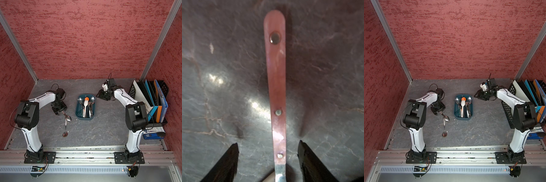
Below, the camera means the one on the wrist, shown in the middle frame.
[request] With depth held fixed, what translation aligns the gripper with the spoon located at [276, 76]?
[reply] The offset is 0.2 inches right and 2.6 inches up.
